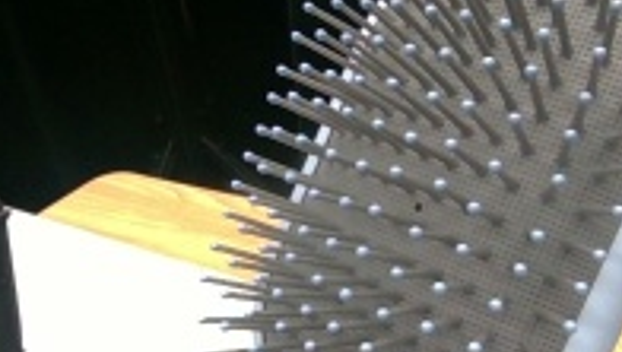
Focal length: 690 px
the depth at the surface at (617,245)?
[A] 9.8 centimetres
[B] 17.6 centimetres
[A]
the depth at the surface at (150,245)?
[A] 45.5 centimetres
[B] 26.1 centimetres
[C] 79.4 centimetres
[D] 138.5 centimetres
[A]
the depth at the surface at (601,347)?
[A] 21.5 centimetres
[B] 10.4 centimetres
[C] 44.4 centimetres
[D] 5.0 centimetres
[B]
the depth at the surface at (4,109)?
[A] 72.6 centimetres
[B] 121.7 centimetres
[B]
